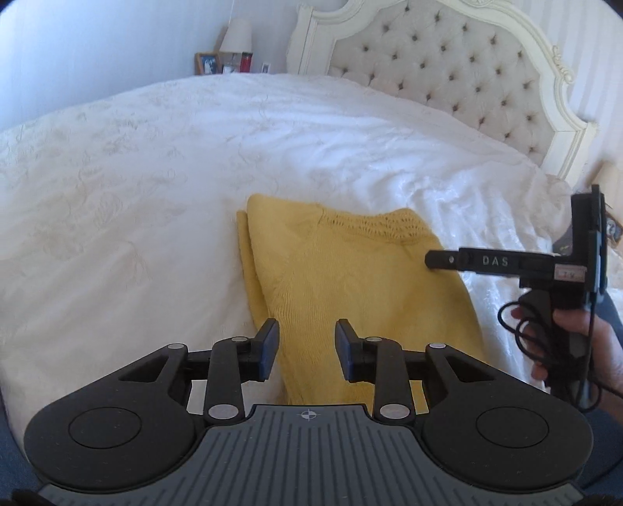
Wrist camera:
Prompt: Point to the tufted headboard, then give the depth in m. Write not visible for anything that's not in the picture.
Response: (447,77), 1.095 metres

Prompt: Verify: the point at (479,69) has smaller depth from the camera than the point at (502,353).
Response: No

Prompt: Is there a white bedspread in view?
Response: Yes

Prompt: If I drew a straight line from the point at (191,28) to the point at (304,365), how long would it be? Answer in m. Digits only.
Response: 1.888

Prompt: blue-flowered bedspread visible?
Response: No

